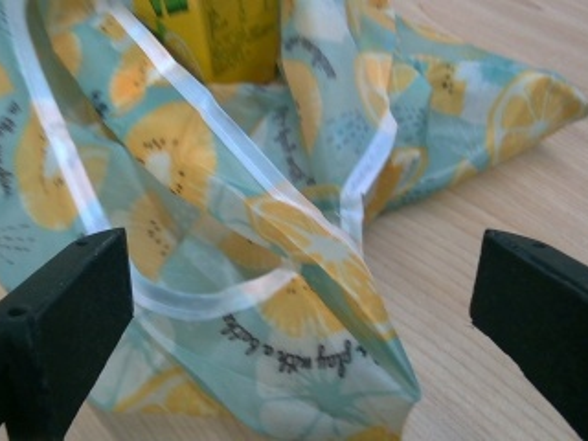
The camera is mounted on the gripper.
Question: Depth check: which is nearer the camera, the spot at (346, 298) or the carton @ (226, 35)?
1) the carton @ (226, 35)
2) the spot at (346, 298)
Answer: 2

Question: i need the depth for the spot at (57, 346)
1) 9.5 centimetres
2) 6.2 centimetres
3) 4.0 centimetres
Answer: 2

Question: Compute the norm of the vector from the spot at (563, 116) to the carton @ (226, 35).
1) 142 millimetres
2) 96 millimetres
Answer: 1

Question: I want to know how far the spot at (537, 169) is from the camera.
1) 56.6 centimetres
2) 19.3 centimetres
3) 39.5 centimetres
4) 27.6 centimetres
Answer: 2

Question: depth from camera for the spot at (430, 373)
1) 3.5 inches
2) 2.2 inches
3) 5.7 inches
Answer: 3

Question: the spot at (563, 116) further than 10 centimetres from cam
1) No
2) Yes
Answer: 2

